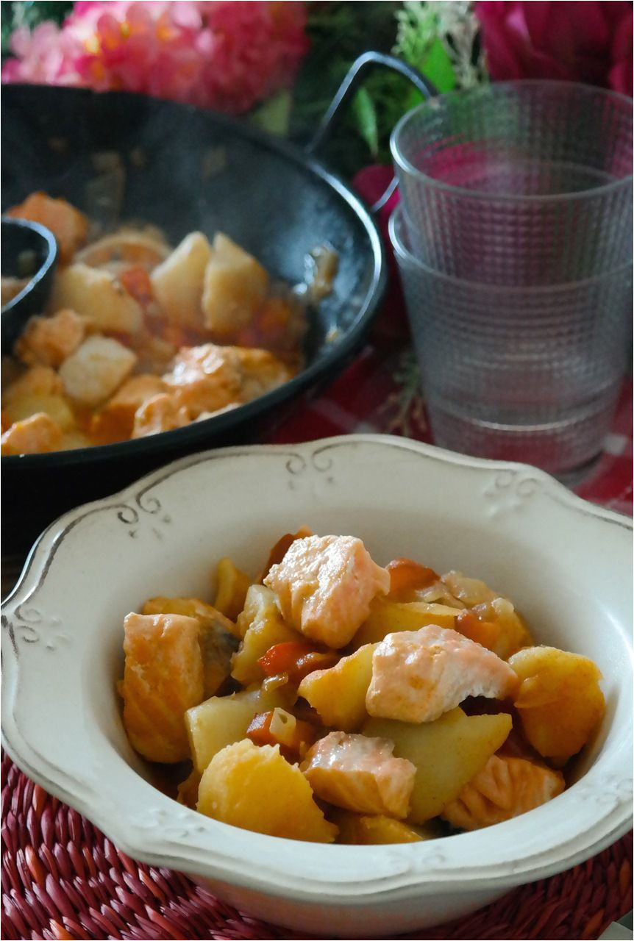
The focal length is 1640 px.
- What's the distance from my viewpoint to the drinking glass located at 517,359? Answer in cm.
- 58.8 cm.
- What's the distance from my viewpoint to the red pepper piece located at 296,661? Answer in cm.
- 43.6 cm.
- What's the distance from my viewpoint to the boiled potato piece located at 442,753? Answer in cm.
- 41.2 cm.
